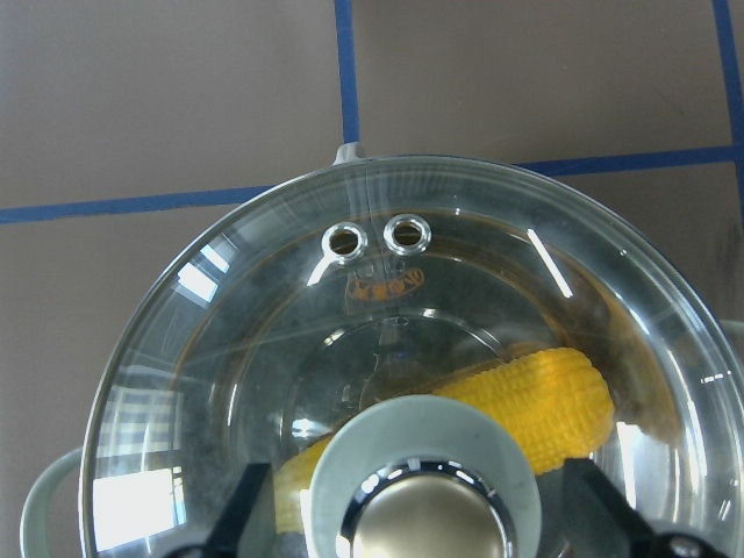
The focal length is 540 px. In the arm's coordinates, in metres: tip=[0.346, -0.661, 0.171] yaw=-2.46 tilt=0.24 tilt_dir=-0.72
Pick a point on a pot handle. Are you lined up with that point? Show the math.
Pot handle: pixel (65, 465)
Where the gripper would land: (415, 477)
Error right in the picture: about -0.140 m
Error up in the picture: about -0.005 m (measured parallel to the ground, though from here the point appears above the landing spot)
Picture right, in the arm's axes = (cos(yaw), sin(yaw)) = (cos(-2.46), sin(-2.46)) = (-0.777, -0.630)
Picture up, in the arm's axes = (-sin(yaw), cos(yaw)) = (0.630, -0.777)
Move = error right * picture right + error up * picture up = -0.140 * (-0.777, -0.630) + (-0.005) * (0.630, -0.777) = (0.106, 0.092) m
Goal = tip + move = (0.346, -0.661) + (0.106, 0.092) = (0.452, -0.569) m
Distance to move = sqrt(0.106^2 + 0.092^2) = 0.140 m
Lined up (within 0.02 m)? 0.140 >= 0.02, so no
